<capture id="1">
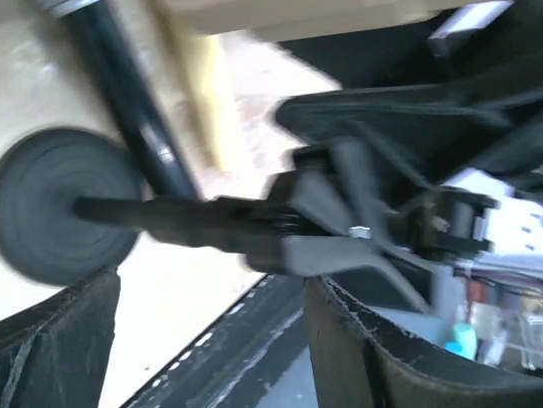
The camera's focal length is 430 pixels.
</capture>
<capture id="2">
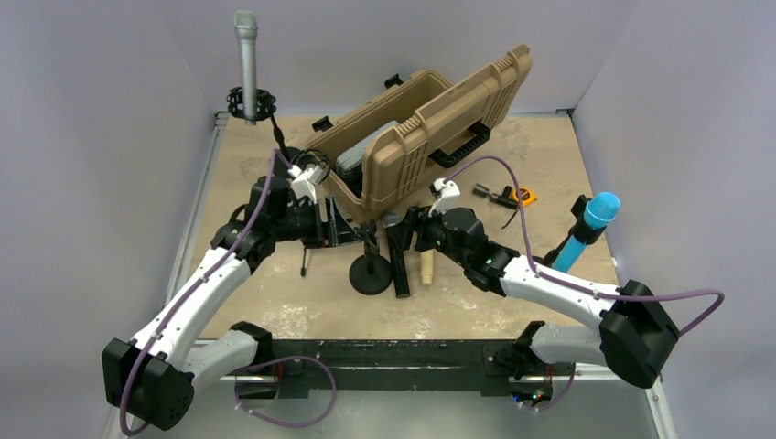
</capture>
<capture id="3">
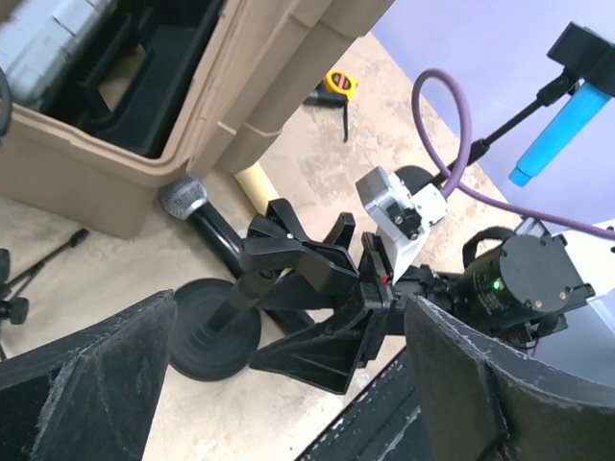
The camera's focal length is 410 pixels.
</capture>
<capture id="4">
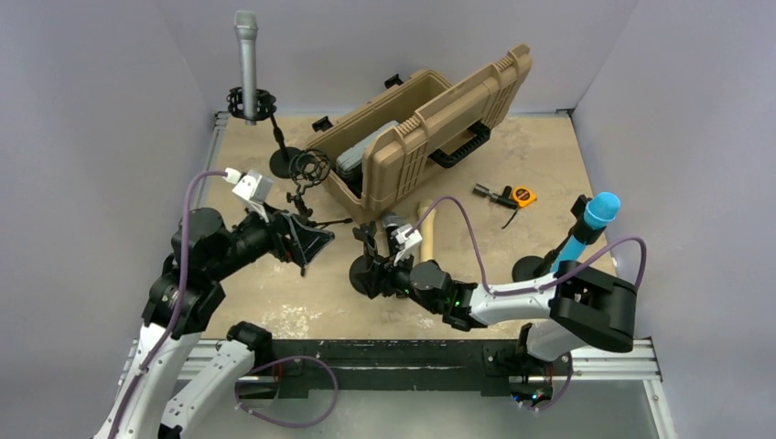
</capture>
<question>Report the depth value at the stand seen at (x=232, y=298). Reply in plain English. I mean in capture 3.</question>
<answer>Close to 35.4 centimetres.</answer>
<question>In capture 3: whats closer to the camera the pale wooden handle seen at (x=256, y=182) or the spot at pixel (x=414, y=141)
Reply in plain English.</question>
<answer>That would be the pale wooden handle seen at (x=256, y=182).</answer>
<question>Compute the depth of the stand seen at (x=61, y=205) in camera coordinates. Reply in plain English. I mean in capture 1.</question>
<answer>Looks like 27.4 centimetres.</answer>
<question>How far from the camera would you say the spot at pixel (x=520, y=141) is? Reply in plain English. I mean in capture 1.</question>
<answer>I'd say 18.7 centimetres.</answer>
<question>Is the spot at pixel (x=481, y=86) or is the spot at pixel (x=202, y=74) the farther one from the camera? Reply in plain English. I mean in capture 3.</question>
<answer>The spot at pixel (x=481, y=86).</answer>
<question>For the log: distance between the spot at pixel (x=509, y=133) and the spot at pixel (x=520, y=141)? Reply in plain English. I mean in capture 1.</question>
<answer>0.7 centimetres</answer>
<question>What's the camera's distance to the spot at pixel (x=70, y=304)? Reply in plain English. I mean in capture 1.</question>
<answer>The spot at pixel (x=70, y=304) sits about 9.9 centimetres away.</answer>
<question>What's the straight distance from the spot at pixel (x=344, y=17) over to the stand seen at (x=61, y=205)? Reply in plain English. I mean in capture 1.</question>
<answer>They're about 23.1 centimetres apart.</answer>
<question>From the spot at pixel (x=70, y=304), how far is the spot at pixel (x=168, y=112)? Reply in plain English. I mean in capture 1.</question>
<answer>It's about 27.3 centimetres.</answer>
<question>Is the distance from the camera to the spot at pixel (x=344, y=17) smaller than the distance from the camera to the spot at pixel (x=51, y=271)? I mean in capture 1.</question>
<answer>Yes</answer>
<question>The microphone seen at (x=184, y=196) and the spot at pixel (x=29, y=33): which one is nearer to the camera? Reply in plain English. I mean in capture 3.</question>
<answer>The spot at pixel (x=29, y=33), I think.</answer>
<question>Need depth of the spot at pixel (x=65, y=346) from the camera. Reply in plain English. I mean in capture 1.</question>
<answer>Its depth is about 9.4 centimetres.</answer>
